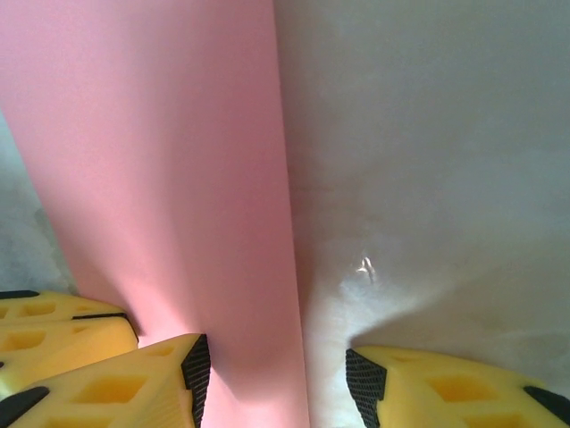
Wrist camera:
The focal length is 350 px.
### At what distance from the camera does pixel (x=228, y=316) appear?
Approximately 8.7cm

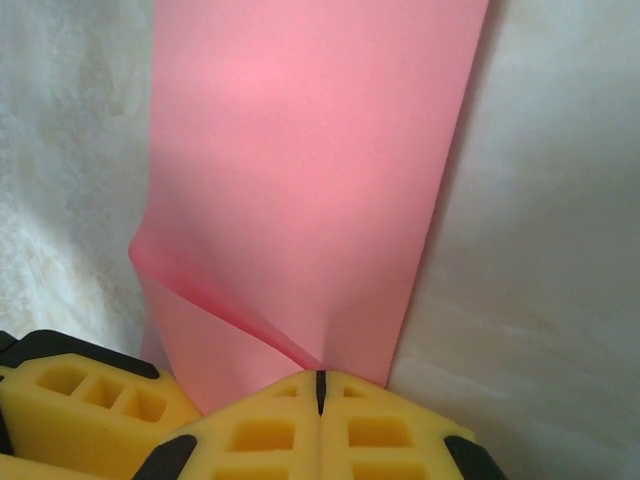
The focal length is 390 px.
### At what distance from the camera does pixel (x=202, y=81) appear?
Approximately 10.5cm

